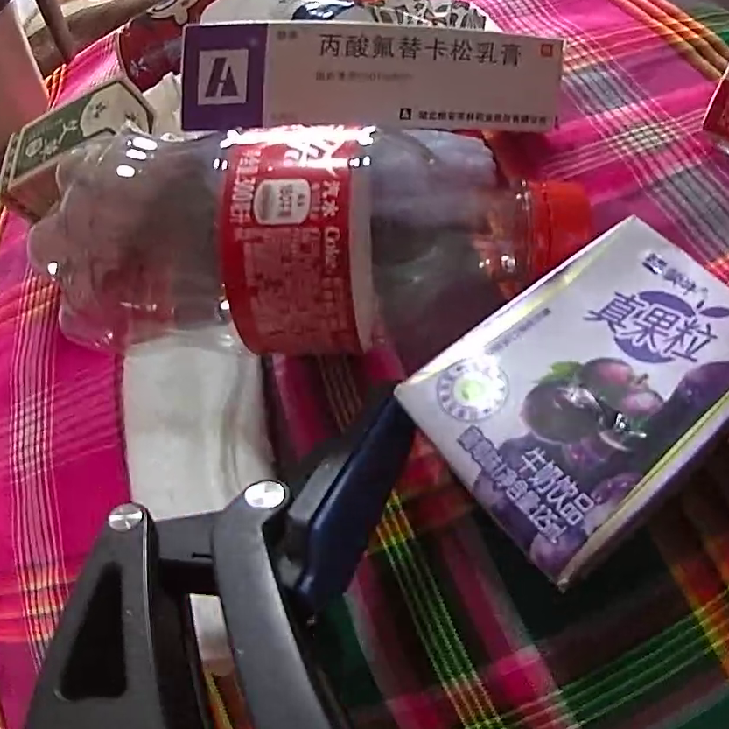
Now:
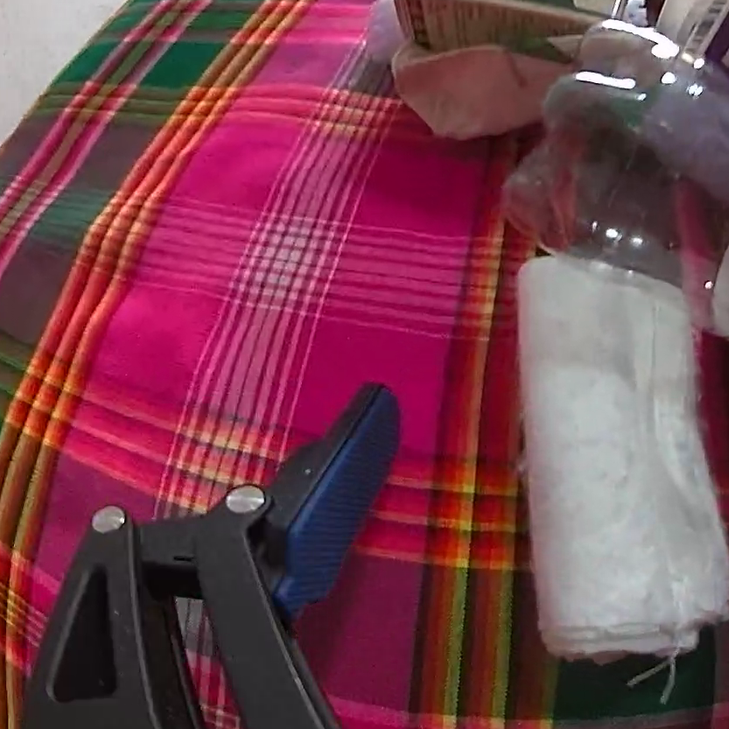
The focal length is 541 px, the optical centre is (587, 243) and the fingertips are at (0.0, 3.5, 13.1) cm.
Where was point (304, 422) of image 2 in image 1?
[71, 547]
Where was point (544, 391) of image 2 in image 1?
[131, 463]
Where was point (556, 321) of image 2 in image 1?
[132, 405]
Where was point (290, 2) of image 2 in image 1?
out of view
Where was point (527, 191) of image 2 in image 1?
[71, 310]
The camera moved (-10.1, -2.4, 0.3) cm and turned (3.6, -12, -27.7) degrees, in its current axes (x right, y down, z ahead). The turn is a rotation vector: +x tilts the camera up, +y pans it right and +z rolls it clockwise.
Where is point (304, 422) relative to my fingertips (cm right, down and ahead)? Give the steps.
Same point in image 1: (71, 547)
Lens distortion: too large to triangulate
Estimated depth ≈ 11.6 cm
Right of the camera ≈ -7.0 cm
Down from the camera ≈ 4.4 cm
Offset = (right, down, depth) - fingertips = (-7.0, 4.4, 11.6) - (0.0, 3.5, 13.1) = (-7.0, 0.9, -1.5) cm
Is that point where the fingertips would close? no
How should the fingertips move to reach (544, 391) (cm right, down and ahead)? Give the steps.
Same point in image 1: (131, 463)
Lens distortion: too large to triangulate
Estimated depth ≈ 11.2 cm
Right of the camera = (x - centre x) · depth / focal length = (544 - 587) · 11.2 / 541 = -0.9 cm
Down from the camera = (y - centre y) · depth / focal length = (391 - 243) · 11.2 / 541 = 3.1 cm
Offset = (right, down, depth) - fingertips = (-0.9, 3.1, 11.2) - (0.0, 3.5, 13.1) = (-0.9, -0.4, -1.9) cm
Is that point where the fingertips would close? yes
